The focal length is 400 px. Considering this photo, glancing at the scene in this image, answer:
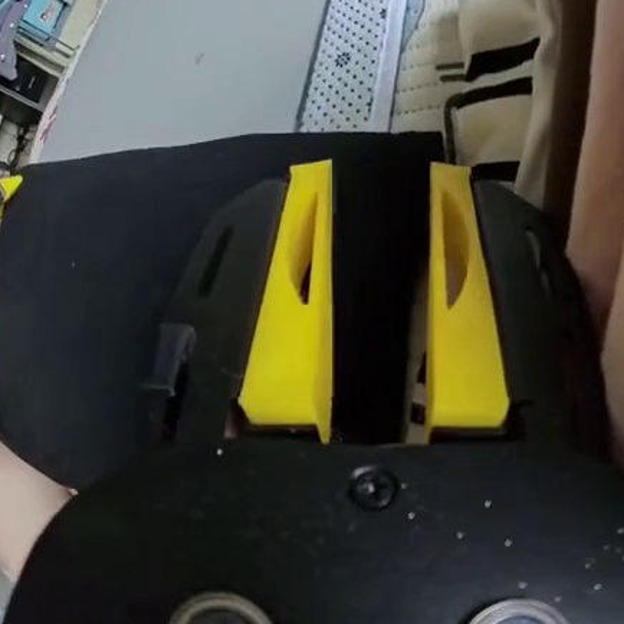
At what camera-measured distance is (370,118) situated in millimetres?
273

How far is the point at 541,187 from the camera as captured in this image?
0.175 metres

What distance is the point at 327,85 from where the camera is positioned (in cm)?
29.3

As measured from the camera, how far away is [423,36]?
0.836 feet

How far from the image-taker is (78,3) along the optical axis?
7.500 feet

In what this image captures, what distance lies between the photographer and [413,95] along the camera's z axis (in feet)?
0.854

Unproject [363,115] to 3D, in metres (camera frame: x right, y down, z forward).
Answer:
(0.037, -0.146, 0.276)

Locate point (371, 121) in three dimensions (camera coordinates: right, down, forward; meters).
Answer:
(0.043, -0.140, 0.272)

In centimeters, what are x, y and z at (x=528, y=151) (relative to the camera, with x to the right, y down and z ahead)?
(11.6, -8.0, 18.2)

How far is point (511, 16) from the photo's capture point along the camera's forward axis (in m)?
0.196

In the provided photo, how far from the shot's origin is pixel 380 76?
0.270 meters

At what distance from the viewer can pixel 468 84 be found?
227 millimetres
